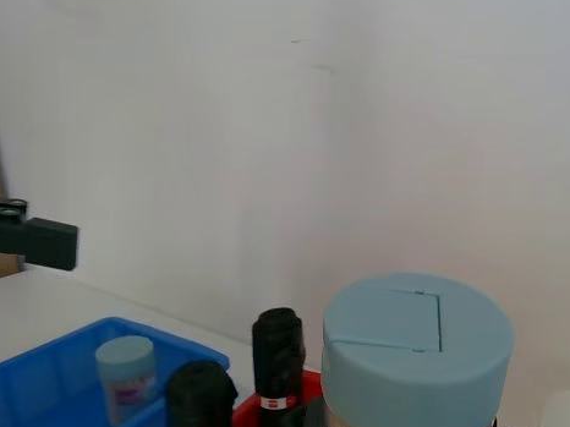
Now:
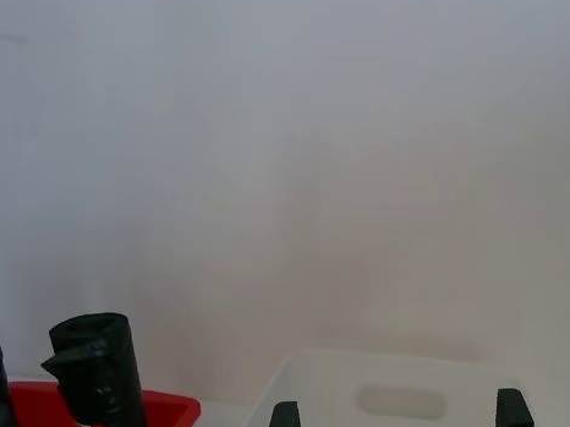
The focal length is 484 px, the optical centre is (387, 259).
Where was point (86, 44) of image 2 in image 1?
[389, 73]
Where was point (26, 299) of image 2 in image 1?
[293, 291]
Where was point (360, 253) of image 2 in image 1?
out of view
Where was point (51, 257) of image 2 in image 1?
[321, 259]
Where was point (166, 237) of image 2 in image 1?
[429, 255]
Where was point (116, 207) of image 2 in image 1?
[387, 222]
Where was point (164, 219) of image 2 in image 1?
[430, 238]
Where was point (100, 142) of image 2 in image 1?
[385, 162]
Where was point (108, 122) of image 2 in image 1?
[395, 144]
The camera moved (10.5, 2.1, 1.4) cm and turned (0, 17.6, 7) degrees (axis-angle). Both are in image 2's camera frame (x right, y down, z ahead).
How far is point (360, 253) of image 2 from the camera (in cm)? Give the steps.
Match in image 1: out of view, so can't triangulate
Estimated depth ≈ 44.6 cm
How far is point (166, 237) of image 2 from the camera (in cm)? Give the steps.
Match in image 1: (429, 255)
Lens distortion: small
With the camera's turn undone = (429, 255) rotated by (0, -17.6, -7) degrees = (278, 259)
Shift in x = 278 − 166 = 112 px
Pixels from centre = 278 − 387 = -109 px
Depth = (focal length × move right − pixels from centre × move ahead) / shift = (484 × 10.5 − (-109) × 1.4) / 112 = (5082 − (-152.6)) / 112 = 5234.6 / 112 = 46.7 cm
